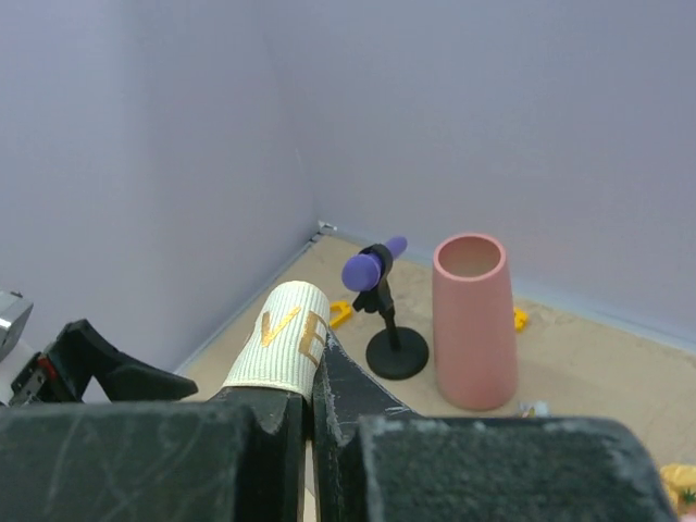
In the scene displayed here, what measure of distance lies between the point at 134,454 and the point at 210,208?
940mm

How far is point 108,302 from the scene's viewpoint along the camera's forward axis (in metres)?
0.806

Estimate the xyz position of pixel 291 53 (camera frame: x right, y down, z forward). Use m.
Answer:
(-0.110, -0.401, 0.910)

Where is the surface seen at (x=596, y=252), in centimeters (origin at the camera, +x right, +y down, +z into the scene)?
(39.2, -1.3, 77.6)

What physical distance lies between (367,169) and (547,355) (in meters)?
0.483

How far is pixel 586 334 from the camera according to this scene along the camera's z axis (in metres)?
0.804

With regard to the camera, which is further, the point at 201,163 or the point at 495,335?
the point at 201,163

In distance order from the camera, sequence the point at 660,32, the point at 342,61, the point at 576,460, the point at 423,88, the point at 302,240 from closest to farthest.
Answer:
the point at 576,460, the point at 660,32, the point at 423,88, the point at 342,61, the point at 302,240

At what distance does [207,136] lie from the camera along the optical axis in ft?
2.871

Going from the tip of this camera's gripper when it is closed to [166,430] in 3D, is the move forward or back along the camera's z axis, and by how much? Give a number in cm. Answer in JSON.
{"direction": "back", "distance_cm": 11.5}

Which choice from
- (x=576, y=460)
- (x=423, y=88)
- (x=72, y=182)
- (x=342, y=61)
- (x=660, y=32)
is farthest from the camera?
(x=342, y=61)

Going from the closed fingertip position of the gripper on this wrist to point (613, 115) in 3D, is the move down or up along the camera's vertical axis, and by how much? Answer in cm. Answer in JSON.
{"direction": "up", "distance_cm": 21.6}

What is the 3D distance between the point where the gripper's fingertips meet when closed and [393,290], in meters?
0.826

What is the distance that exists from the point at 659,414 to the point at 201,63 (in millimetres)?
909

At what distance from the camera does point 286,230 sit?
1.117 m

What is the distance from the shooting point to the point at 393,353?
830 mm

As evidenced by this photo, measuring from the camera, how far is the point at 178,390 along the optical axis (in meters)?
0.418

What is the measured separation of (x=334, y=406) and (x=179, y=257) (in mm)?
885

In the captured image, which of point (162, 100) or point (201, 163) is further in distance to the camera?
point (201, 163)

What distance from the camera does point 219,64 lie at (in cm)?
85.3

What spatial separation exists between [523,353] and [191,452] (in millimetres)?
835

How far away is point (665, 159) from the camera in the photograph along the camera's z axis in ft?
2.076

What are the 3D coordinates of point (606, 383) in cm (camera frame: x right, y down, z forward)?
(38.7, 18.4, 73.4)

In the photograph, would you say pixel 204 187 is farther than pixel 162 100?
Yes

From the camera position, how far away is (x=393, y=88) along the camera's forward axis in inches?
32.28

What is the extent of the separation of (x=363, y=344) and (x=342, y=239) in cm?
32.3

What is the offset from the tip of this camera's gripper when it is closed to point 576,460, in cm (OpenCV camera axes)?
(2.9, -1.5, -11.5)
